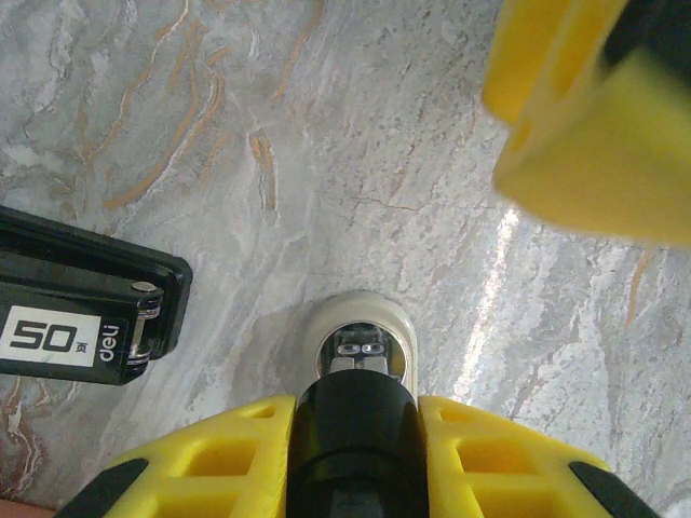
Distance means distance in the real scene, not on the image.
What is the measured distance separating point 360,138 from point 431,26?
4.0 cm

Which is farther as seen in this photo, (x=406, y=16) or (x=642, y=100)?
(x=406, y=16)

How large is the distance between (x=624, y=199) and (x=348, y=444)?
0.056 meters

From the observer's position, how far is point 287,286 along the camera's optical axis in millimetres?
136

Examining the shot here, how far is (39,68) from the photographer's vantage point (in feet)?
0.399

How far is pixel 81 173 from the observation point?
0.127 meters

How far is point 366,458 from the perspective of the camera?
0.070 meters

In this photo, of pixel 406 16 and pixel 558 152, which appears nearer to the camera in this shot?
pixel 558 152

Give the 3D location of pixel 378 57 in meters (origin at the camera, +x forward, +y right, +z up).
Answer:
(0.128, 0.008, 0.061)

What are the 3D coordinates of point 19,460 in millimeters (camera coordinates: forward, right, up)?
(139, -109, -66)

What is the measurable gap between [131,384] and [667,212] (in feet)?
0.486

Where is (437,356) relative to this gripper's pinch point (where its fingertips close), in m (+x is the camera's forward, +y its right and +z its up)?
(0.051, 0.028, 0.002)

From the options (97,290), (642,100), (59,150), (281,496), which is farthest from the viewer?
(59,150)

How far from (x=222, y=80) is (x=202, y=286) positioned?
0.063 m

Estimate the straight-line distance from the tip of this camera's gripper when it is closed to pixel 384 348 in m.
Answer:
0.036

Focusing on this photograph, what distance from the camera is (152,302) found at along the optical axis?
108 millimetres

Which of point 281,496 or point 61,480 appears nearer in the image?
point 281,496

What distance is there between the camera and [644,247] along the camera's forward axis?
0.469 ft

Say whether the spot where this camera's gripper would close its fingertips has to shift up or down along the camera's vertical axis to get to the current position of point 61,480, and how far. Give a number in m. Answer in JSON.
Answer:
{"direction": "down", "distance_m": 0.039}

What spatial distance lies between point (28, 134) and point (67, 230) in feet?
0.099

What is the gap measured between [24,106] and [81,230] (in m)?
0.039

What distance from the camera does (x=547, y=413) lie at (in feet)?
0.492

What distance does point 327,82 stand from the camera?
12.8cm

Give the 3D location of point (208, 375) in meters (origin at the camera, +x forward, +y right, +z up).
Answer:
(0.139, -0.047, -0.038)

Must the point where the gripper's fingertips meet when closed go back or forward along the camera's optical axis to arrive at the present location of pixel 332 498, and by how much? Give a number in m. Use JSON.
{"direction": "back", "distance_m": 0.026}

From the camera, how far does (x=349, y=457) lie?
71 mm

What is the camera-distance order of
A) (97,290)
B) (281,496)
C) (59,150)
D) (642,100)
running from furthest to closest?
(59,150) > (97,290) > (281,496) > (642,100)
